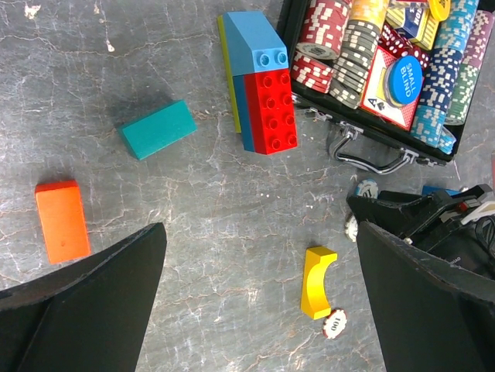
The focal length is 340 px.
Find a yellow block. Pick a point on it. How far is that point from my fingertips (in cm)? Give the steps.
Where the fingertips would meet: pixel (260, 228), depth ≈ 14.9 cm
Yellow block: pixel (320, 256), depth ≈ 36.2 cm
Ahead = object depth - fingertip depth = 36.2 - 14.9 = 21.3 cm
Right of the fingertips ≈ 6.2 cm
Down from the fingertips ≈ 5.6 cm
Distance = √(ahead² + right² + down²) = √(21.3² + 6.2² + 5.6²) = 22.9 cm
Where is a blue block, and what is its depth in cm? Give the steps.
Location: (256, 46)
Edges: (227, 45), (279, 37)
Span in pixels = √((279 - 227)² + (45 - 37)²) = 53 px
Physical span ≈ 4.2 cm
Distance = focal length × physical span / span in pixels = 340 × 4.2 / 53 = 26.9 cm
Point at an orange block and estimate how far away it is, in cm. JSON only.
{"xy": [58, 195], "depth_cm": 21.6}
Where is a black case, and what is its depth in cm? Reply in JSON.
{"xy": [359, 123], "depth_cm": 34.4}
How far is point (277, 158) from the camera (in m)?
0.334
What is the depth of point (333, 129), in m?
0.367
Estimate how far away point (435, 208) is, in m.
0.291
